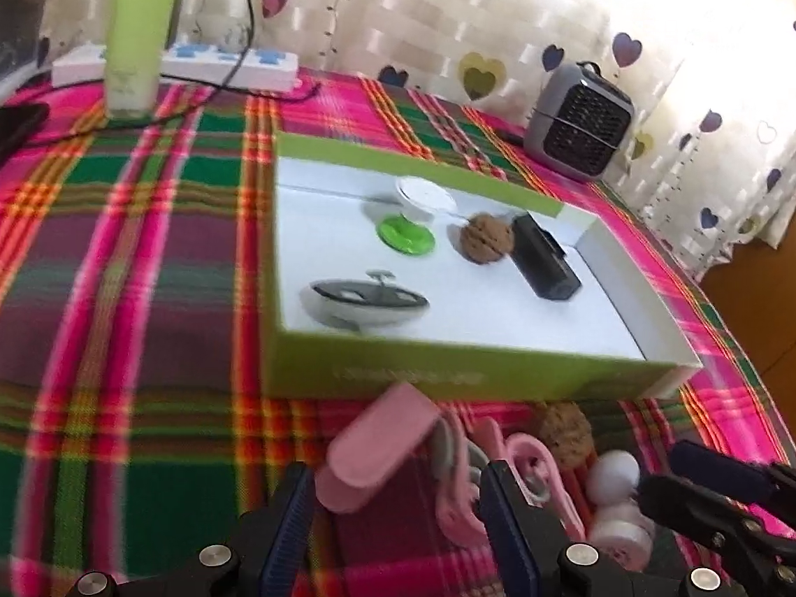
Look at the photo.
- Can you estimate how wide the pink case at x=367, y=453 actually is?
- 1.9 cm.
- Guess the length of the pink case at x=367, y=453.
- 4.8 cm.
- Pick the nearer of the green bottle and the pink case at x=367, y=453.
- The pink case.
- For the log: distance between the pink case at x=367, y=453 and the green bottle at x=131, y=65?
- 30.4 cm.
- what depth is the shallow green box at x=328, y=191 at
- 23.7 cm.
